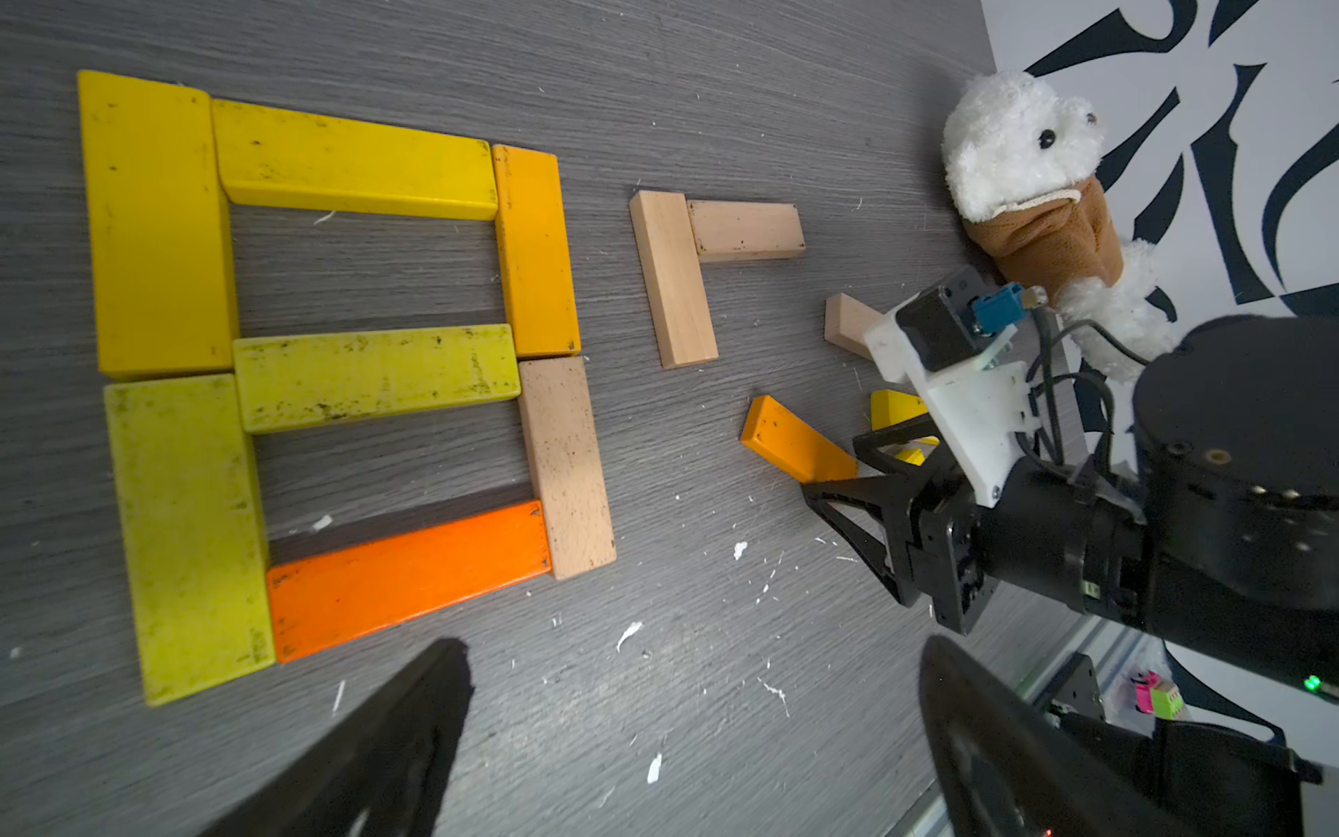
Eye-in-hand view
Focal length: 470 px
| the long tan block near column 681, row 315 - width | 1.2 inches. |
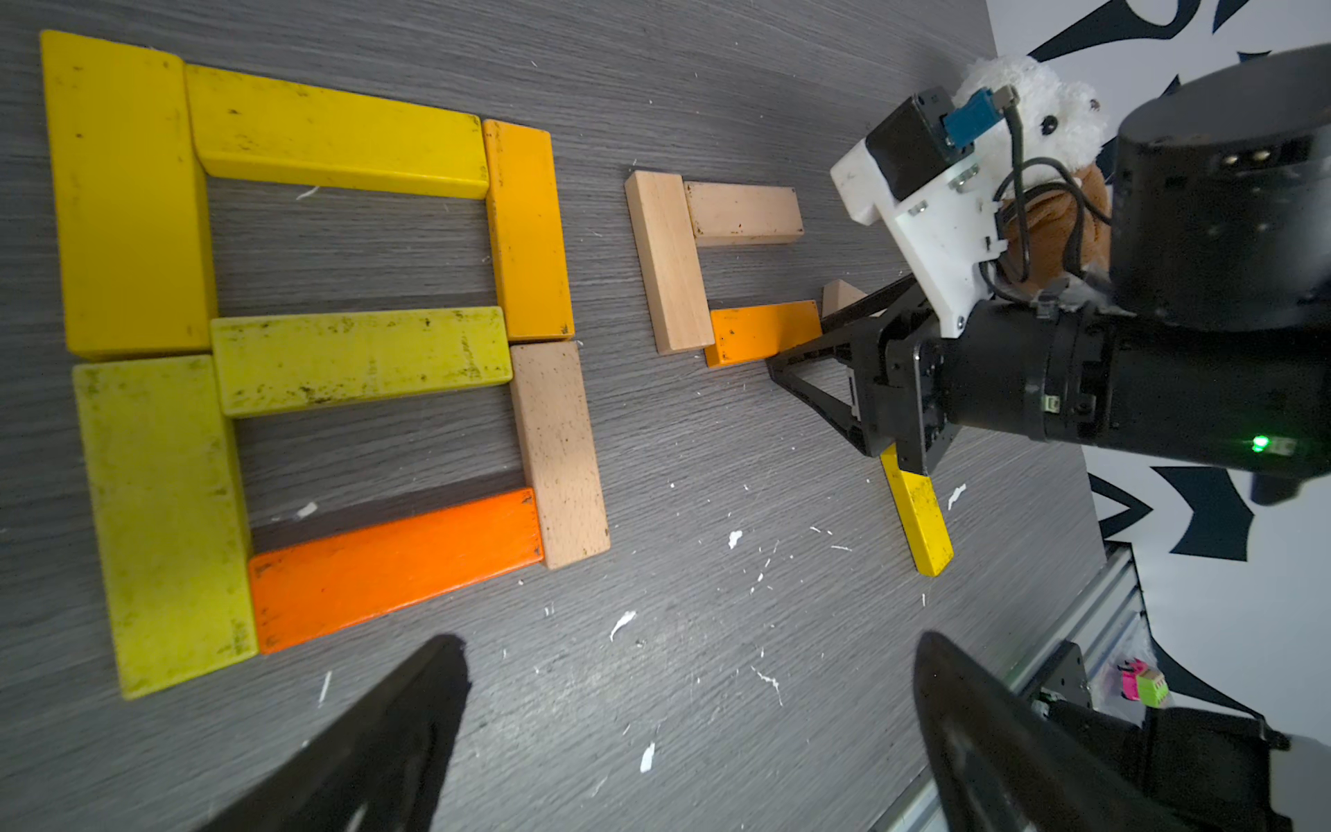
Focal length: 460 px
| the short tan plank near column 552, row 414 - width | 1.2 inches. |
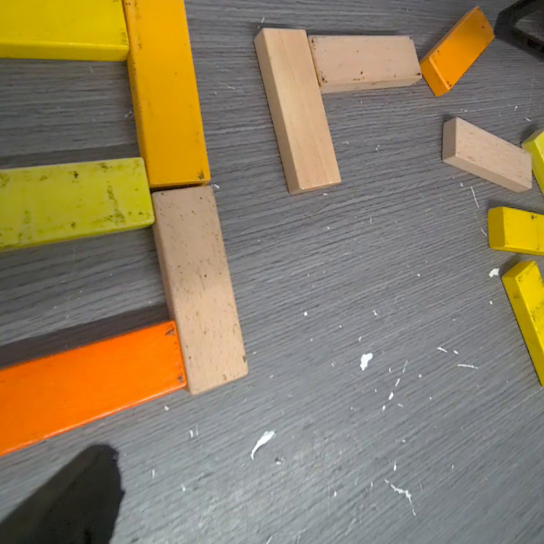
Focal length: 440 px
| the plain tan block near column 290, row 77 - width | 1.3 inches. |
